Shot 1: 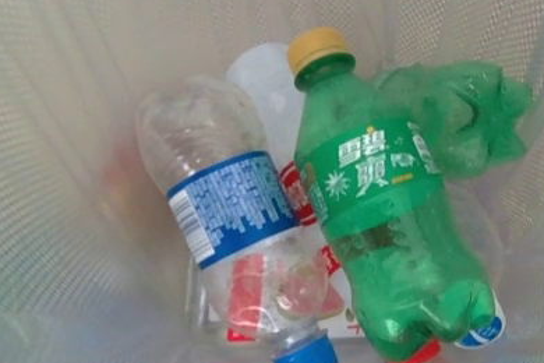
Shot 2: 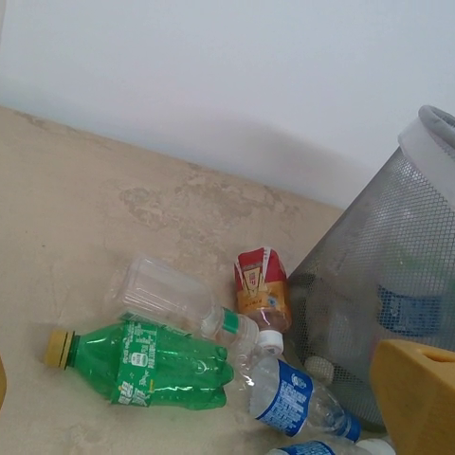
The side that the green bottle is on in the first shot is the right.
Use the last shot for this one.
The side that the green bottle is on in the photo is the left.
